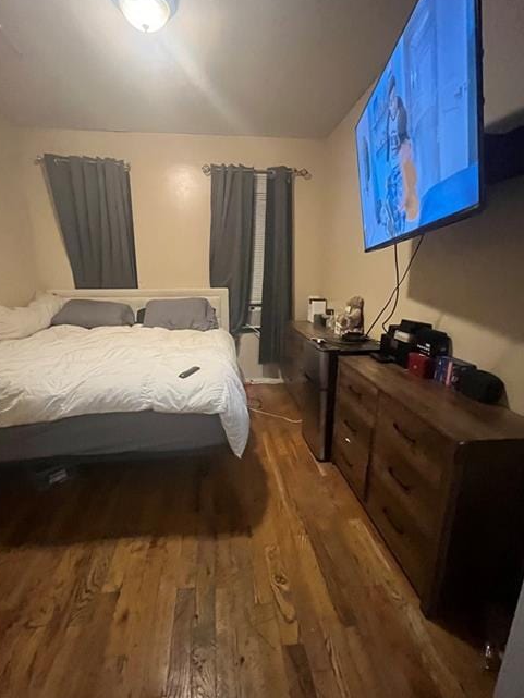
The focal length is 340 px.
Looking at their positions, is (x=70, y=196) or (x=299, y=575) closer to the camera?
(x=299, y=575)

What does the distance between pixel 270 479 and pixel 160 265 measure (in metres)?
2.35

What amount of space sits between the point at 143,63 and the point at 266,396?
8.53ft

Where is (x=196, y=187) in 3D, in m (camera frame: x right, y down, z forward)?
(-0.63, -1.53, 3.26)

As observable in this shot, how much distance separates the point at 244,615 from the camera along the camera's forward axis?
1205mm

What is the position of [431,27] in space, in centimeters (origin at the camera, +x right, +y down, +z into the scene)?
(55, -104, 116)

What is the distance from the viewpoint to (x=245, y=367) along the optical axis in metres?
3.65

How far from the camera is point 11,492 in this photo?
1783mm

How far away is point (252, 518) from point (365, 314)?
5.38 ft

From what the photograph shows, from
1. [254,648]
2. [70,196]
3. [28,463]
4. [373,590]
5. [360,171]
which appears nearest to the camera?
[254,648]

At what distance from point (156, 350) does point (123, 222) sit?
169 cm

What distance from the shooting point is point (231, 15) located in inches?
66.5

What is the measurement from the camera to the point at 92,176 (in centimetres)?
302

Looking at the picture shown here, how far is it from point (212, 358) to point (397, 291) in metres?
1.20

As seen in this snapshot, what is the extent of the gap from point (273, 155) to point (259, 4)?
66.1 inches

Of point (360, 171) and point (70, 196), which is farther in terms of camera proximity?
point (70, 196)

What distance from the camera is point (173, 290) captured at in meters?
3.33

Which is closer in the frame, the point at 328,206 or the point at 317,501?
the point at 317,501

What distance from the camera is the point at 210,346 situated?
2.23m

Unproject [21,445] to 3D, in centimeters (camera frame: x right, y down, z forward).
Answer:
(-112, 45, 151)

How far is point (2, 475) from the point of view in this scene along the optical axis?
1.90 m

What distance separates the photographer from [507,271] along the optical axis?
1.36 meters

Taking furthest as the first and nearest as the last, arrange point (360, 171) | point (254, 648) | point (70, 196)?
point (70, 196)
point (360, 171)
point (254, 648)
